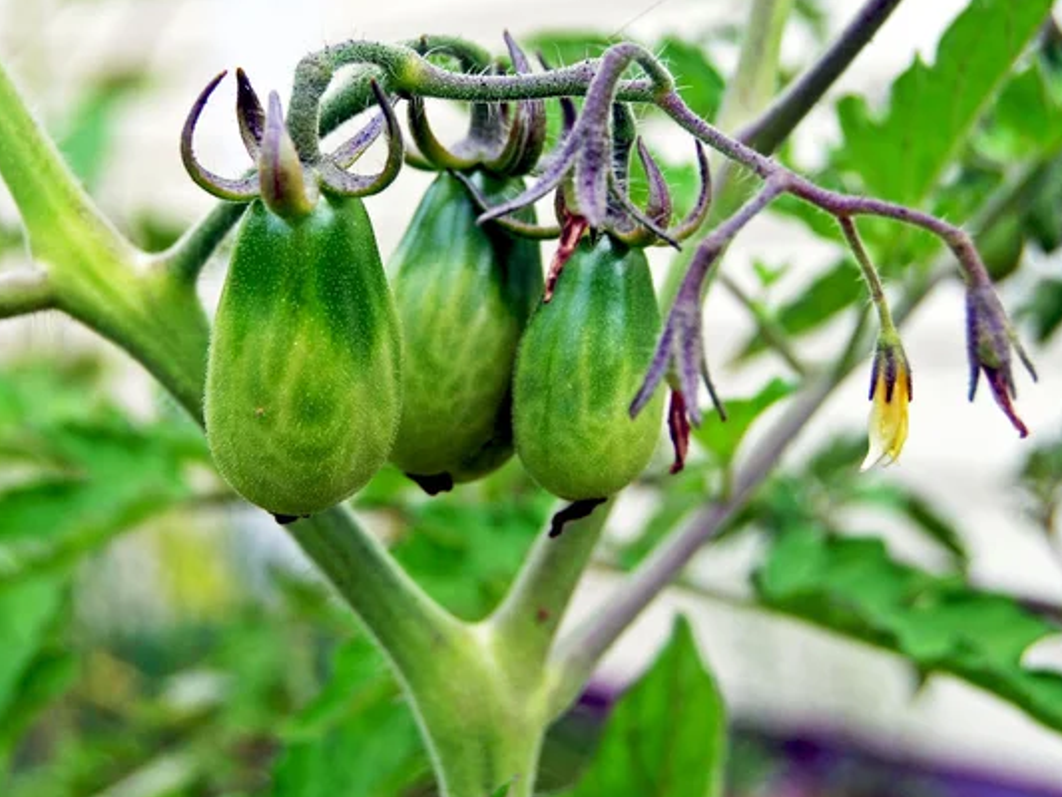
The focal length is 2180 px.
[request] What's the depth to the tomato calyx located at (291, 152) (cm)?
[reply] about 26.1 centimeters
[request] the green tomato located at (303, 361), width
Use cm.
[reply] about 2.4 centimeters
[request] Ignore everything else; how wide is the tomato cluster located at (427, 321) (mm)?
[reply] about 57 millimeters
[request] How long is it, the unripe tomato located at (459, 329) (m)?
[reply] about 0.041 meters
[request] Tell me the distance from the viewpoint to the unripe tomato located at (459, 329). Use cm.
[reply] about 29.2 centimeters
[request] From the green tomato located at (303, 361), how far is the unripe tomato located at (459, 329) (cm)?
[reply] about 3.2 centimeters
